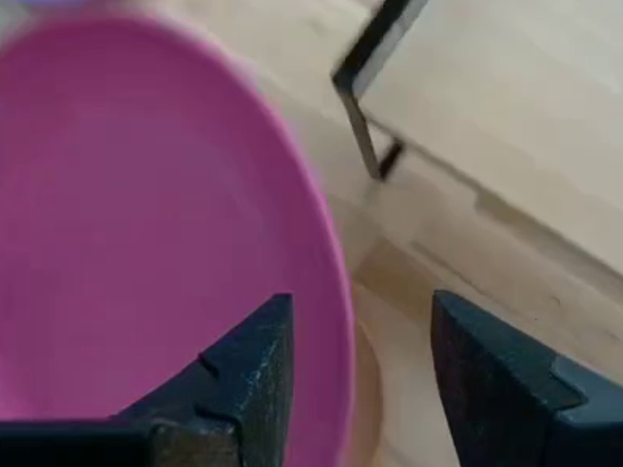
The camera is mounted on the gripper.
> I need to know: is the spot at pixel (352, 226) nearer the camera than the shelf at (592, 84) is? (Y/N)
N
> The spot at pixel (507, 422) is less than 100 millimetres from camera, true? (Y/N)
Y
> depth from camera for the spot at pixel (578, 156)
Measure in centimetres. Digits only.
22.1
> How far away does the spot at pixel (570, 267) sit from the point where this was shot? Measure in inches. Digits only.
14.0
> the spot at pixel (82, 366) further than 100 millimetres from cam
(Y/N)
Y
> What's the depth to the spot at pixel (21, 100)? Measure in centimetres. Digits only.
19.8
